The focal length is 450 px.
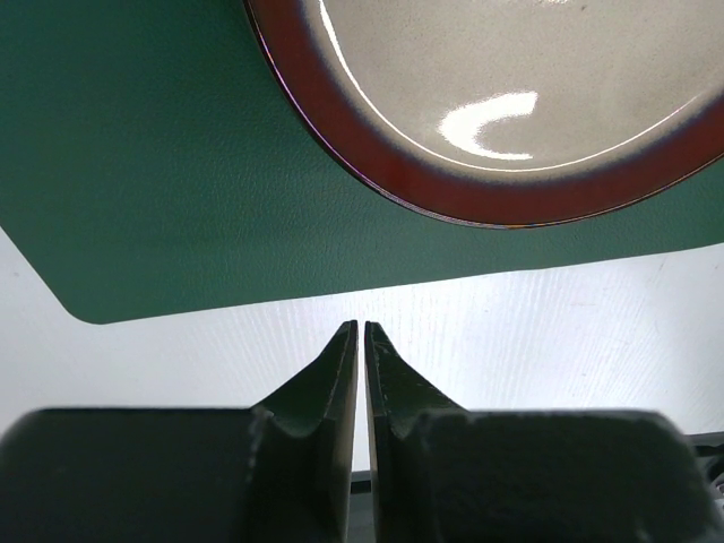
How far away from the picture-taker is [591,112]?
16.2 centimetres

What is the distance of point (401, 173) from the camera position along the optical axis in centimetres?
16.3

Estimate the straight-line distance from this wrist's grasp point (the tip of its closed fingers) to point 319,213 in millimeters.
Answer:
64

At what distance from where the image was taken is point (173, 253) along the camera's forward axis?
20.0 centimetres

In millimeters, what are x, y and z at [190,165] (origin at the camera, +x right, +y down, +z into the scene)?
(-68, -44, 173)

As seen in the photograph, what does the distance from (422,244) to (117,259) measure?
0.458 feet

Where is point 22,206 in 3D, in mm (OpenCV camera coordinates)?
(-140, -29, 179)

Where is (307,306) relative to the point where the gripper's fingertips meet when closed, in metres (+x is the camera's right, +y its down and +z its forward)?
(-0.028, -0.003, 0.081)

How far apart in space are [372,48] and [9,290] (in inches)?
7.87

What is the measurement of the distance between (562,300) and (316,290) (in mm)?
136

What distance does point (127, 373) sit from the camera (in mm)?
256

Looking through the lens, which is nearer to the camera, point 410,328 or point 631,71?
point 631,71

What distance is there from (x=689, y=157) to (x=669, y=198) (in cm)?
3.9

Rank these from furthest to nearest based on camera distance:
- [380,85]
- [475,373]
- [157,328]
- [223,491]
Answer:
[475,373] → [157,328] → [380,85] → [223,491]

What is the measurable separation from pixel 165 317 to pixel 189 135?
10.4 cm

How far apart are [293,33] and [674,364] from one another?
0.314m

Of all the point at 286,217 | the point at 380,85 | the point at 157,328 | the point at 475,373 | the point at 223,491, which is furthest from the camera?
the point at 475,373

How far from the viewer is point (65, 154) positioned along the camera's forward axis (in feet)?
0.545

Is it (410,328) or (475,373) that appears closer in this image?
(410,328)

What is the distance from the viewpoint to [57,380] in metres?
0.256

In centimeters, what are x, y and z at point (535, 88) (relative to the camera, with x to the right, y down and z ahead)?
(6.0, -6.7, 15.5)

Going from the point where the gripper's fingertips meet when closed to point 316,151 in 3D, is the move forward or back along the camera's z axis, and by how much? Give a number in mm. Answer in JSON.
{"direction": "forward", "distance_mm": 24}

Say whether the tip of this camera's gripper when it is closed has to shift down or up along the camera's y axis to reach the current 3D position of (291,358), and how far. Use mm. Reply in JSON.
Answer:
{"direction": "down", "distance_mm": 29}

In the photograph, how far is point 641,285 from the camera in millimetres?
242

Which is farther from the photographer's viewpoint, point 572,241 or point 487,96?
point 572,241

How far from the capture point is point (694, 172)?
0.549 feet

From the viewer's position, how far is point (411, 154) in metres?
0.165
